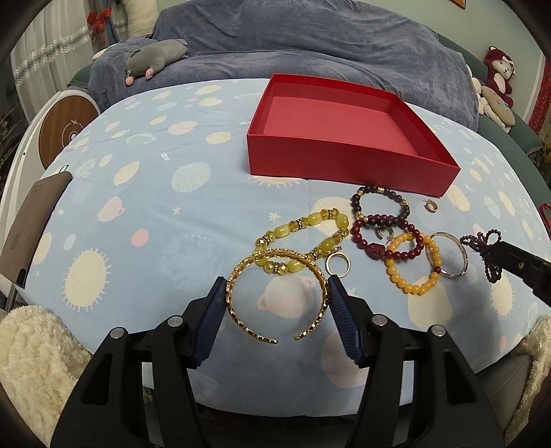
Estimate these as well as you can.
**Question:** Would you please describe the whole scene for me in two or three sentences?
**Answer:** A table with a pale blue spotted cloth has an open red box on it, with beaded bracelets and rings lying nearby. Black gripper jaws reach in from the bottom, and another black gripper comes in from the right. Behind the table is a sofa with a dark grey cover and some soft toys.

**Question:** Tell me the distance between the empty red box located at 344,157 and pixel 178,183.
**Answer:** about 172 mm

**Question:** Please report the distance between the lens and the empty red box located at 344,157.
**Answer:** about 185 mm

**Question:** Find the distance between pixel 145,75 and pixel 364,288.
**Answer:** about 1245 mm

**Question:** Report the depth value at pixel 145,75.
**Answer:** about 733 mm

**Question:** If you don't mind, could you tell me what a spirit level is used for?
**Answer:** It is used to check whether a surface is perfectly horizontal or vertical.

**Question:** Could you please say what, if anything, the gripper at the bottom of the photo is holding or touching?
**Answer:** An open gold-coloured bangle

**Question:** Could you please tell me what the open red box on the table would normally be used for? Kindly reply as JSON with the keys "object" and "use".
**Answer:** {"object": "red box", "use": "storing or carrying small items"}

